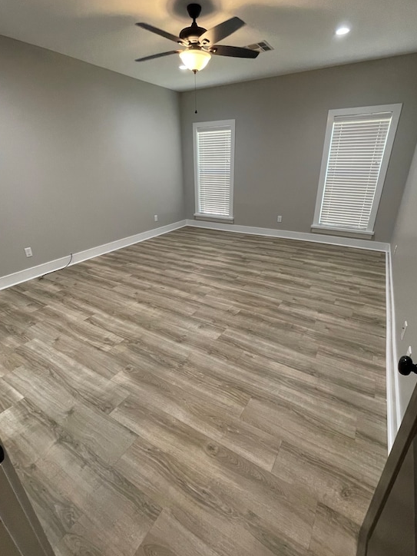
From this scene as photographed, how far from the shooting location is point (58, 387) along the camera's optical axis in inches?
72.1

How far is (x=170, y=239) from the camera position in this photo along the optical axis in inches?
201

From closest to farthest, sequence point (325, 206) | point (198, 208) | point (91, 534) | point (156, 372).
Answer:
1. point (91, 534)
2. point (156, 372)
3. point (325, 206)
4. point (198, 208)

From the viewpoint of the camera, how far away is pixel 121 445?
1456mm

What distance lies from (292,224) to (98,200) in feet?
11.2

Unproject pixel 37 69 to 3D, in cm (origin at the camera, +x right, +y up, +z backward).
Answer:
(-202, 246, -309)

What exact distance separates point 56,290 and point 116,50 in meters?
2.97

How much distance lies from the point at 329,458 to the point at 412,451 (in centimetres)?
92

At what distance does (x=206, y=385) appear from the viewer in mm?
1832

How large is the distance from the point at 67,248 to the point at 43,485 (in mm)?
3262

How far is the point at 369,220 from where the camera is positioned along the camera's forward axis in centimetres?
427

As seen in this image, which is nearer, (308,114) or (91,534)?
(91,534)

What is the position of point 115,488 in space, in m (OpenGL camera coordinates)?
(-0.44, -1.00, -1.27)

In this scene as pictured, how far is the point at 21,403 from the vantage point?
5.61 feet

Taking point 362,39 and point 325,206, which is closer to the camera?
point 362,39

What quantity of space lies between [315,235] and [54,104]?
14.5 ft

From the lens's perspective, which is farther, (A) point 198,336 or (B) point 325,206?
(B) point 325,206

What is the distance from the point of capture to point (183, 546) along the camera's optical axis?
42.1 inches

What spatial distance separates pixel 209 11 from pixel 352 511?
3.69 metres

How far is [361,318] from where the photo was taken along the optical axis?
259 centimetres

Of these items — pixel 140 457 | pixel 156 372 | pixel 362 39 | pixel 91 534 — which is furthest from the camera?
pixel 362 39

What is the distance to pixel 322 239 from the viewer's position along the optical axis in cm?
475

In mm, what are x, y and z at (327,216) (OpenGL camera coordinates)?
(2086, 1087, -4597)
